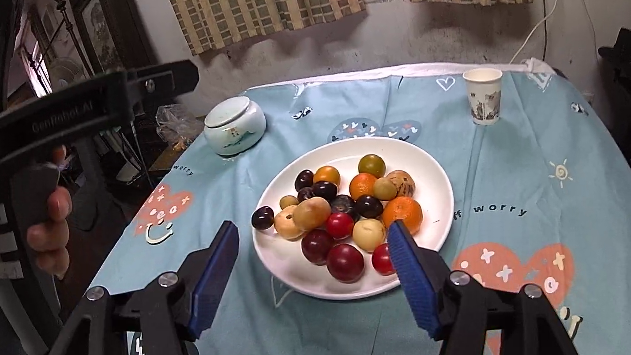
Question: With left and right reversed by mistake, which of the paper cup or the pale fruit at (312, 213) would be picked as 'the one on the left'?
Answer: the paper cup

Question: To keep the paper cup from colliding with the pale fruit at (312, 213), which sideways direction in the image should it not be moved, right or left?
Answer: left

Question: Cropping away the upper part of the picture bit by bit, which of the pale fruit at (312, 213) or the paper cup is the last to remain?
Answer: the pale fruit

